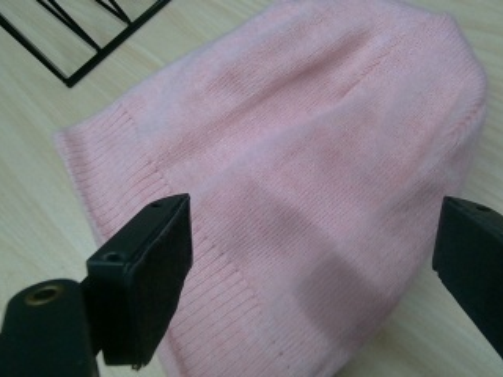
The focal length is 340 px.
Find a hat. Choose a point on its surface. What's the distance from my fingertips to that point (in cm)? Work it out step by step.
Where the fingertips would meet: pixel (306, 208), depth ≈ 11.2 cm
Hat: pixel (293, 157), depth ≈ 16.1 cm
Forward = object depth - fingertip depth = 16.1 - 11.2 = 4.9 cm
Right of the fingertips ≈ -0.2 cm
Down from the fingertips ≈ -2.1 cm
Straight-line distance = sqrt(forward^2 + right^2 + down^2) = sqrt(4.9^2 + (-0.2)^2 + (-2.1)^2) = 5.3 cm
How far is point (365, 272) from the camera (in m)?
0.134
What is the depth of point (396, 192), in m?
0.141
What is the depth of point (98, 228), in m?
0.169
